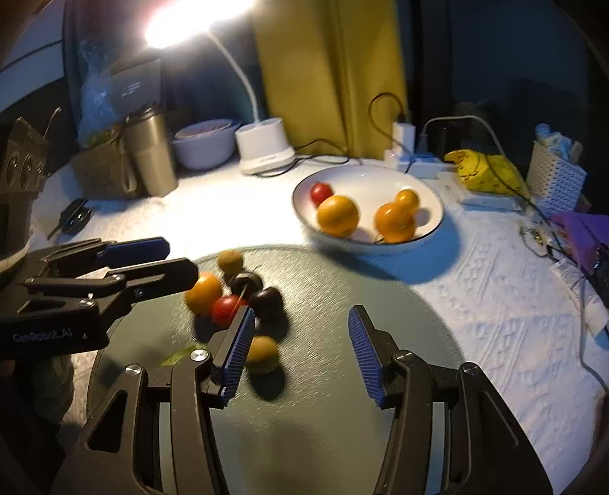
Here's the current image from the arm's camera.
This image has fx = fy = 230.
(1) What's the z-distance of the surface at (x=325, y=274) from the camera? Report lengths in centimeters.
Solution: Roughly 21.0 cm from the viewpoint.
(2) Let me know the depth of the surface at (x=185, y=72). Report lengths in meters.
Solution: It's about 0.382 m away.
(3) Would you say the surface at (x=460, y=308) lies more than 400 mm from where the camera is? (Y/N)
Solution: N.
